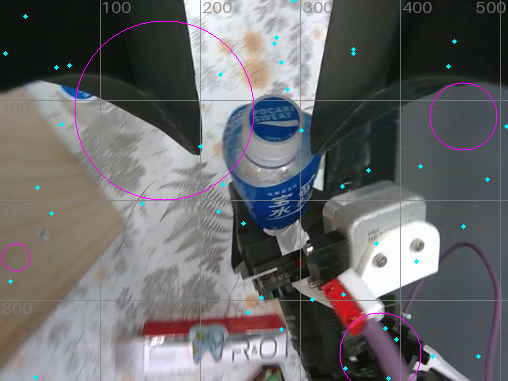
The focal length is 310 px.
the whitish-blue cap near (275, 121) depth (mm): 151
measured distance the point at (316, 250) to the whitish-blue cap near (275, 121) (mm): 63
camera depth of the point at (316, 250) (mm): 130
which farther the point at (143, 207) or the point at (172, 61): point at (143, 207)
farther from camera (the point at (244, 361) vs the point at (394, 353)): point at (244, 361)
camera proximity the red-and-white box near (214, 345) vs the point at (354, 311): point at (354, 311)
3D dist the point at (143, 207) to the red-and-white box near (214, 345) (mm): 199
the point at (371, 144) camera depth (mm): 482
